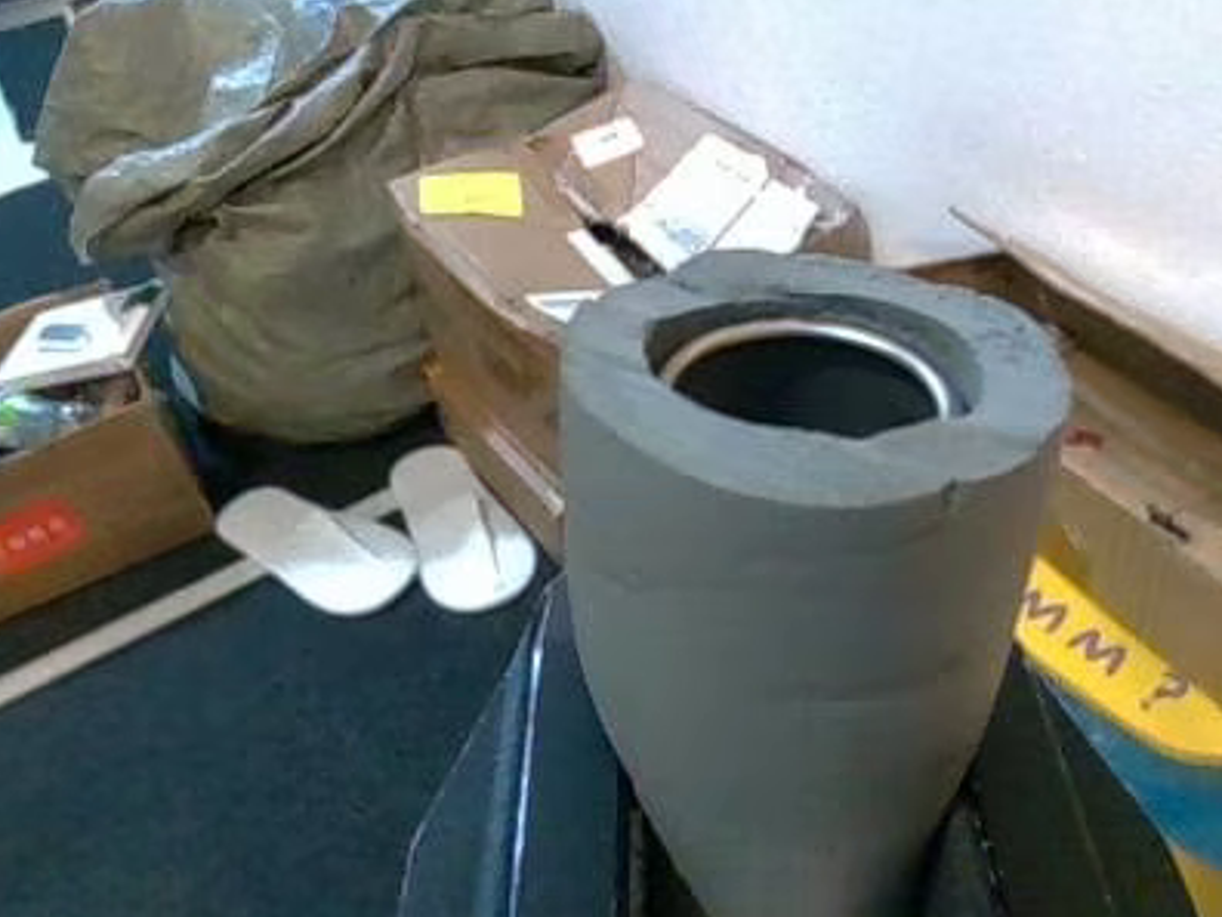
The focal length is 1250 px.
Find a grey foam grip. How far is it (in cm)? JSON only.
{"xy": [797, 594], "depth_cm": 6.0}
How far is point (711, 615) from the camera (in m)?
0.062
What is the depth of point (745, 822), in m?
0.069
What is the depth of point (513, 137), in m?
1.246
